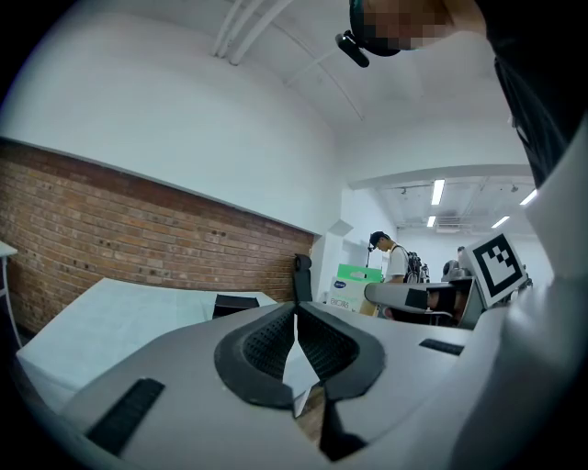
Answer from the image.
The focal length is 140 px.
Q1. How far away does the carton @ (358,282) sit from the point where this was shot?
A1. Around 18.4 centimeters

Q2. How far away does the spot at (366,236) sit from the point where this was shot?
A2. Around 265.2 centimeters

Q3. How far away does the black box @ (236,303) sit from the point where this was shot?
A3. Around 67.9 centimeters

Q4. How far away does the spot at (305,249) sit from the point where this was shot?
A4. Around 163.3 centimeters

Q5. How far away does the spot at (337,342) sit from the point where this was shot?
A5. Around 6.3 centimeters

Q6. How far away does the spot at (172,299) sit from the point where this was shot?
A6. Around 58.8 centimeters

